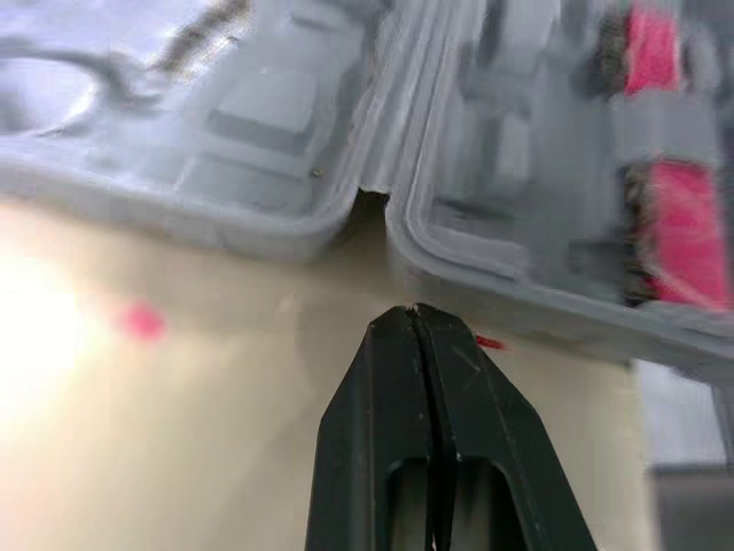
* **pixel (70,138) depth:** 9.6 cm
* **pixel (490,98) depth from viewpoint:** 13.2 cm
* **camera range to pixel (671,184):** 11.6 cm
